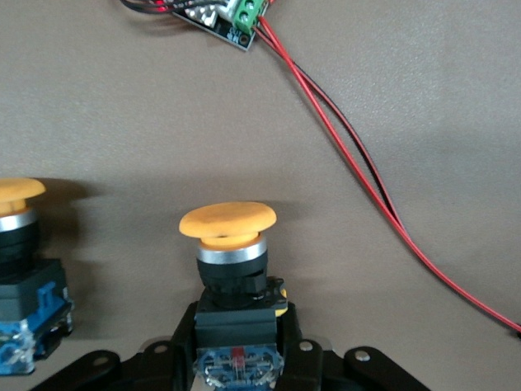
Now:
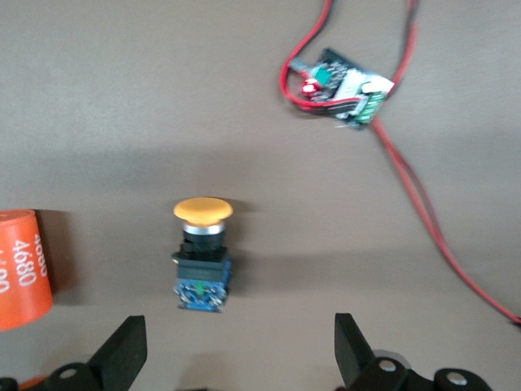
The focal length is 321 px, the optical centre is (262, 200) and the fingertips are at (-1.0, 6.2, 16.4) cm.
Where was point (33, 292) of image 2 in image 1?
out of view
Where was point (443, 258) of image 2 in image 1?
[402, 246]
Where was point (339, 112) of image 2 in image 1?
[201, 7]
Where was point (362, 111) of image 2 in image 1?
[237, 7]
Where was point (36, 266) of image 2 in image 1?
out of view
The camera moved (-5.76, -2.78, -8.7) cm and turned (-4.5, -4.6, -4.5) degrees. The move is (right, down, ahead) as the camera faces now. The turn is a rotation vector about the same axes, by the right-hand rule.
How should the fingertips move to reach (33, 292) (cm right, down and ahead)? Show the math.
In image 1: out of view, so can't triangulate
Depth ≈ 23.7 cm
Right of the camera ≈ -17.1 cm
Down from the camera ≈ 6.9 cm
Offset = (right, down, depth) - fingertips = (-17.1, 6.9, 23.7) - (-1.0, 6.2, 16.4) = (-16.1, 0.7, 7.3) cm
Is that point where the fingertips would close? no
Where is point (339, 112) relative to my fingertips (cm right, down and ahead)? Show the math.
In image 1: (201, 7)
Lens distortion: small
With the camera's turn undone = (201, 7) rotated by (4.5, 4.6, 4.5) degrees = (242, -30)
Shift in y = -30 - 112 = -142 px
Pixels from centre = -30 - 200 = -230 px
Depth = (focal length * move down - pixels from centre * move ahead) / shift = (321 * (-2.78) - (-230) * (-8.7)) / (-142) = (-892.38 - 2001) / (-142) = -2893.38 / (-142) = 20.4 cm
Right of the camera = (x - centre x) * depth / focal length = (339 - 262) * 20.4 / 321 = 4.9 cm
Down from the camera = (y - centre y) * depth / focal length = (112 - 200) * 20.4 / 321 = -5.6 cm
Offset = (right, down, depth) - fingertips = (4.9, -5.6, 20.4) - (-1.0, 6.2, 16.4) = (5.9, -11.8, 4.0) cm
Is that point where the fingertips would close? no
